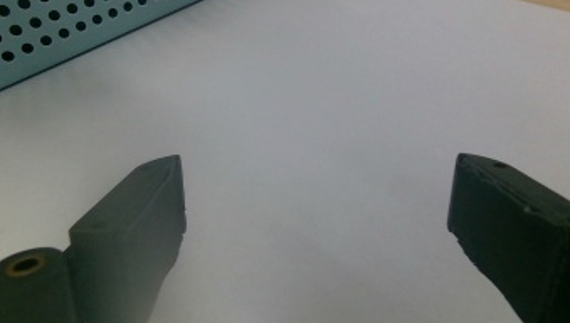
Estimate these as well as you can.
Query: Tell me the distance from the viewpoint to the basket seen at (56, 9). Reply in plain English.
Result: The camera is 11.3 inches from the basket seen at (56, 9).
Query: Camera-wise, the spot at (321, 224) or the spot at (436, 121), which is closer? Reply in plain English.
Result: Looks like the spot at (321, 224).
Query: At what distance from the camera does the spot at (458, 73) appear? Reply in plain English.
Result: Its depth is about 10.1 inches.
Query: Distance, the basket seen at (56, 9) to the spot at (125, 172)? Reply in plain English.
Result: I'd say 6.5 inches.
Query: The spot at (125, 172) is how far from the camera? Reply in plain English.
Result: 8.8 inches or so.
